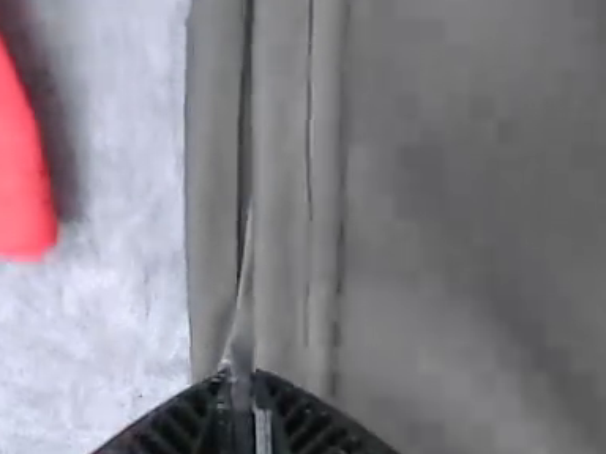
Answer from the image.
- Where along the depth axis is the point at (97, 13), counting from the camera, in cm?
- 14.6 centimeters
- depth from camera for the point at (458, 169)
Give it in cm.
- 15.3 centimeters
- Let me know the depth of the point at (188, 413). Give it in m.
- 0.111 meters
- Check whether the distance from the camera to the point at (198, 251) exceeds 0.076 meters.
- yes
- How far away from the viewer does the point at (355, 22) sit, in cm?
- 14.5 centimeters
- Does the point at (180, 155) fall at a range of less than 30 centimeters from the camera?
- yes
